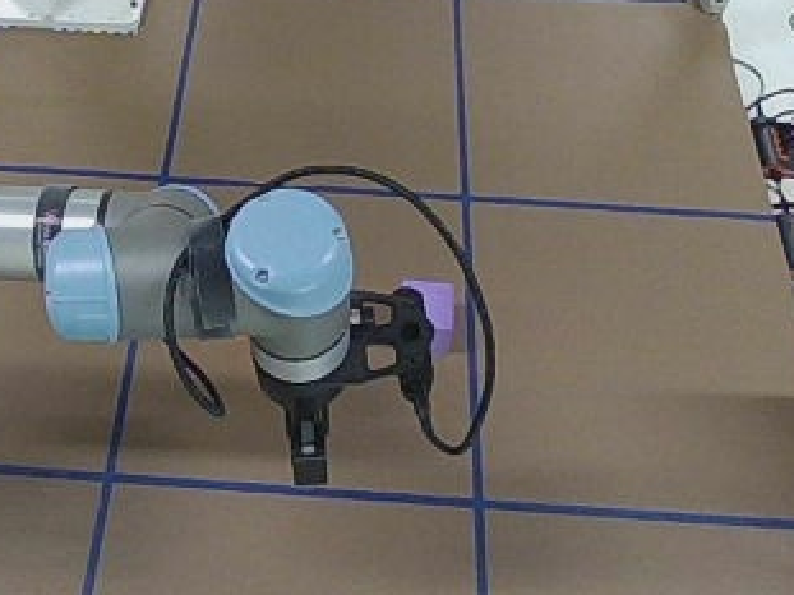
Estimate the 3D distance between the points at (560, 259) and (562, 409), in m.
0.20
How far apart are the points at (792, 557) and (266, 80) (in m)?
0.86
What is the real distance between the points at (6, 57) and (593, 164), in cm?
84.4
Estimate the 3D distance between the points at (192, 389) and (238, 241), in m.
0.54
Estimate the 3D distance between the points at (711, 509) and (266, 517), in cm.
47.1
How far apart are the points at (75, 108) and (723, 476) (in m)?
0.93
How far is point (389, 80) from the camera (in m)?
1.35
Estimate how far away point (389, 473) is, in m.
1.02
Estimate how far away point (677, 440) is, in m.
1.04
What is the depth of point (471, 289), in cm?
115.3
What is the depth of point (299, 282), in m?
0.56
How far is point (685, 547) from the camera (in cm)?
97.8
